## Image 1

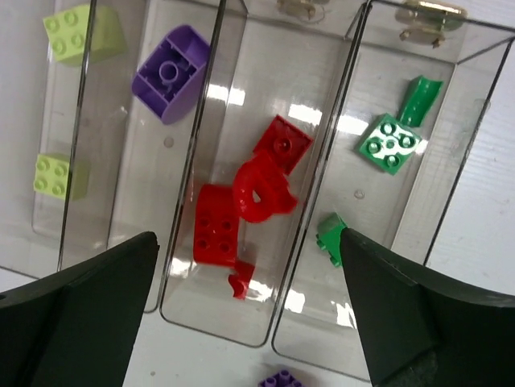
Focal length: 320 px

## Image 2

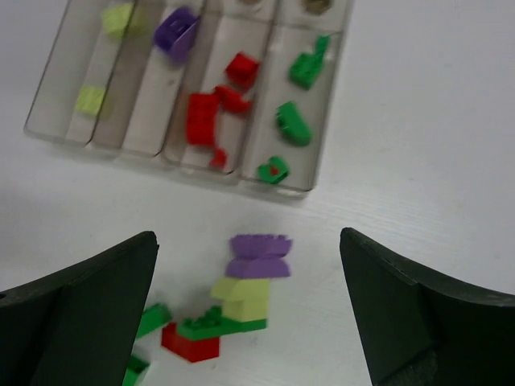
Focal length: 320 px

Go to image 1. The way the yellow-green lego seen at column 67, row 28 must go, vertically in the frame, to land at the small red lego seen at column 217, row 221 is down.
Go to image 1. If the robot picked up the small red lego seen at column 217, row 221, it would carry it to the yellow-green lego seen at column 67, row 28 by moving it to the left in the frame.
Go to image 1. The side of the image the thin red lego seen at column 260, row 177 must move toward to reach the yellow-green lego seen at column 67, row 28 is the left.
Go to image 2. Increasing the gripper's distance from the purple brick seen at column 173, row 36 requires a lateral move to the right.
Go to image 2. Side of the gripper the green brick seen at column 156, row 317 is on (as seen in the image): left
